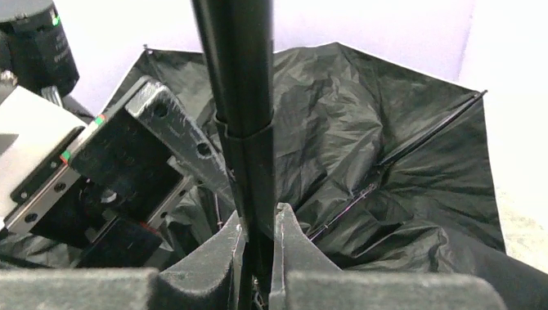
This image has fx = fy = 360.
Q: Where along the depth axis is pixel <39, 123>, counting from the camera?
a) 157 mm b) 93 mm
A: a
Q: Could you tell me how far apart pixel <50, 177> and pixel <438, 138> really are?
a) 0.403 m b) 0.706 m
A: a
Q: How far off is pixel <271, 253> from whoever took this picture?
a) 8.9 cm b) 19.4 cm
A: a
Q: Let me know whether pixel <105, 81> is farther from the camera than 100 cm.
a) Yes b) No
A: b
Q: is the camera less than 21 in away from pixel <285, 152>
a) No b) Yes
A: b
